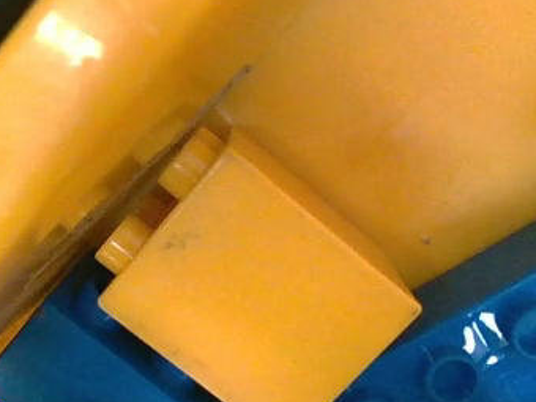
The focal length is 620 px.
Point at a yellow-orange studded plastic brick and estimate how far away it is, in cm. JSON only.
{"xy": [256, 289], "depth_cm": 9.1}
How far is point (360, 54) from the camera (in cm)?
11.3
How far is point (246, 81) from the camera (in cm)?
11.4
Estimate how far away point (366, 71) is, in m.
0.114
